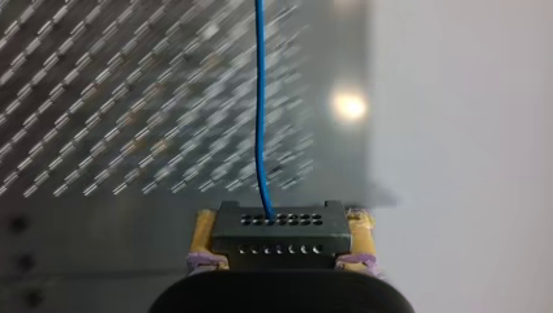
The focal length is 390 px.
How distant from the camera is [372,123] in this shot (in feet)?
0.94

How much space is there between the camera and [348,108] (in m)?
0.28

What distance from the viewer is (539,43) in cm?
29.2

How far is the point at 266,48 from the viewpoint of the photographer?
0.27 meters

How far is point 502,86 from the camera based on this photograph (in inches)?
11.63

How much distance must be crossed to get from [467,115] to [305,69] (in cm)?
12.8

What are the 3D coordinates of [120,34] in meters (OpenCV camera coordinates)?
(-0.102, -0.086, 0.255)

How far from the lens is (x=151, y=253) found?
28.9 cm

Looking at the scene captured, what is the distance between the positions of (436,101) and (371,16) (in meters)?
0.08

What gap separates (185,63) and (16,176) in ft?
0.45

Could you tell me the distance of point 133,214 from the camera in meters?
0.28

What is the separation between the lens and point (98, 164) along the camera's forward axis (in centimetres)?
27.1

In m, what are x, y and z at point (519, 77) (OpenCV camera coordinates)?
(0.181, -0.067, 0.296)

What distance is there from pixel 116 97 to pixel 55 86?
0.125 feet

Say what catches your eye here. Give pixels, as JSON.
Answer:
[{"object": "blue cable", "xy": [261, 110]}]
